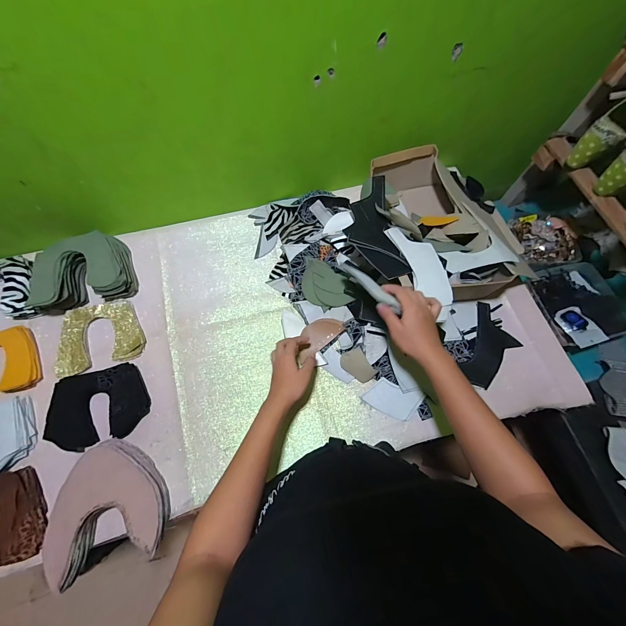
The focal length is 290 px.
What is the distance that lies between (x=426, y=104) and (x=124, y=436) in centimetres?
87.3

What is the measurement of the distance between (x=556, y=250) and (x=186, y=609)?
1.008m

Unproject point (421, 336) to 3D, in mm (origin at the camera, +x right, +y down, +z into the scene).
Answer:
(157, 33, 425)

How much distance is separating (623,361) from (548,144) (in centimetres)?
54.9

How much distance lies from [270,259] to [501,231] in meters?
0.570

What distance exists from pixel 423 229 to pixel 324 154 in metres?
0.289

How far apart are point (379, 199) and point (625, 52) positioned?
1.611ft

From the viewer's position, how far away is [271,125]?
0.587 meters

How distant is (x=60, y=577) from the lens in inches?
16.50

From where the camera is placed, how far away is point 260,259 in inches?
26.33

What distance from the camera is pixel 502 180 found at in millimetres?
847

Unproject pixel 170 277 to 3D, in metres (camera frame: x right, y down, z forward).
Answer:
(-0.319, -0.080, 0.652)

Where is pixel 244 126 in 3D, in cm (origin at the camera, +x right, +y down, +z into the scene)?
(-13.2, -36.0, 56.2)

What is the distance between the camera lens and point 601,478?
2.102 ft

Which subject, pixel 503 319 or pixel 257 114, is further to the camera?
pixel 503 319

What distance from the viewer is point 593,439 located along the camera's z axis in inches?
26.05

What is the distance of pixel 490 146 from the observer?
0.747 meters

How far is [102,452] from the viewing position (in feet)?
1.548

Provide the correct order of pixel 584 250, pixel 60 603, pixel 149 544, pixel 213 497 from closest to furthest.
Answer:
pixel 213 497, pixel 149 544, pixel 584 250, pixel 60 603

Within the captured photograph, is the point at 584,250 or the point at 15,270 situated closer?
the point at 15,270

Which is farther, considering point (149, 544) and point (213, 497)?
point (149, 544)

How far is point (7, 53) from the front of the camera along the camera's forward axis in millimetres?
375

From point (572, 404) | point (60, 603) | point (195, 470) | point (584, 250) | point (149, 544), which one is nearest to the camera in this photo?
point (149, 544)
